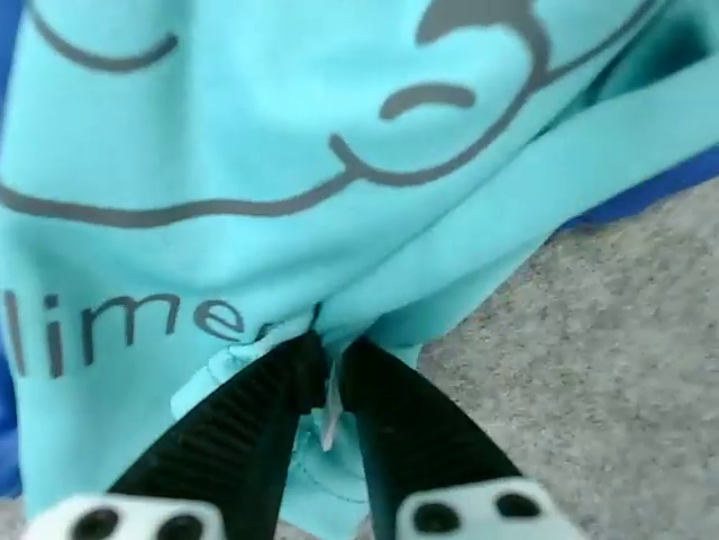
| distance from the surface at <507, 374> to the surface at <544, 455> | 0.027 metres. |
| depth reading for the surface at <507, 374> | 0.123 metres. |
| the surface at <698, 484> depth (from camera) | 0.137 metres. |
| measured depth of the surface at <223, 361> | 0.128 metres. |
| deeper of the surface at <188, 519> and the surface at <522, 390> | The surface at <522, 390>. |
